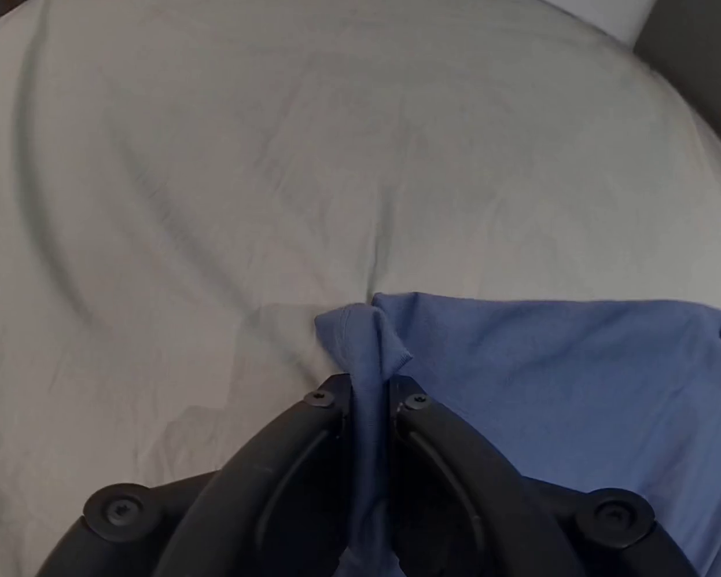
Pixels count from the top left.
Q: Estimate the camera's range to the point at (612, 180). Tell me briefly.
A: The depth of the point at (612, 180) is 20 centimetres.
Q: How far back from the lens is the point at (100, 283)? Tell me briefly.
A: The camera is separated from the point at (100, 283) by 11 centimetres.
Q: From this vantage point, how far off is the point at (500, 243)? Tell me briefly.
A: Seen from the camera, the point at (500, 243) lies at a depth of 15 centimetres.
